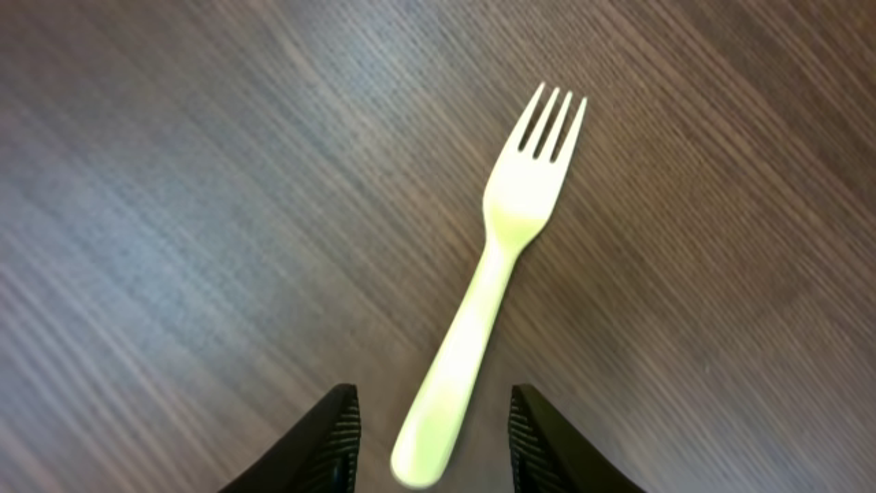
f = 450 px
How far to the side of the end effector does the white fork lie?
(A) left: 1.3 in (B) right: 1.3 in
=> B
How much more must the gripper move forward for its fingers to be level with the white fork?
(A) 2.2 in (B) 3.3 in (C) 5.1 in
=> B
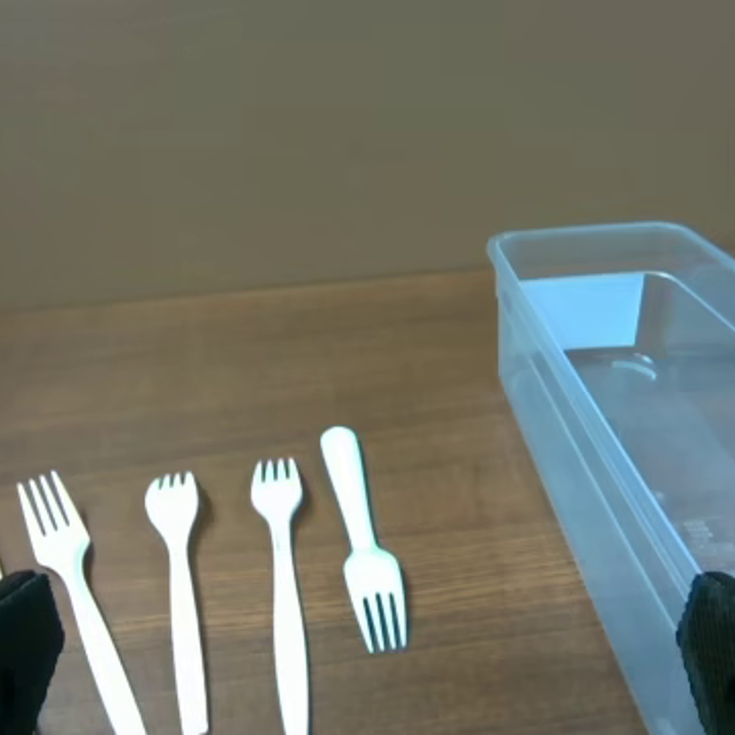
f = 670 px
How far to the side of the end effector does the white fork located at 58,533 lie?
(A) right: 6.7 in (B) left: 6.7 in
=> B
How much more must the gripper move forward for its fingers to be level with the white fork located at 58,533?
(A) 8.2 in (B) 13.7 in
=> A
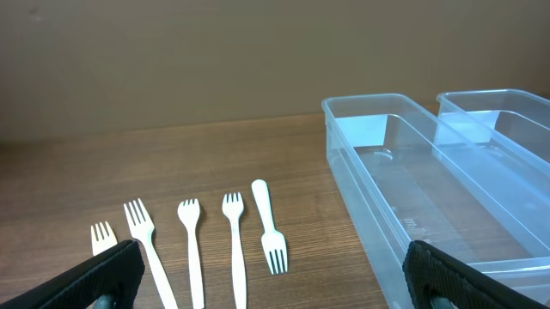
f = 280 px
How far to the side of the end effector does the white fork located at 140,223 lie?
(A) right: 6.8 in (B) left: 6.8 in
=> B
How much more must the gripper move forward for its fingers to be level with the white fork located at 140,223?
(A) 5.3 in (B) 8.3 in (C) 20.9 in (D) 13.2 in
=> B
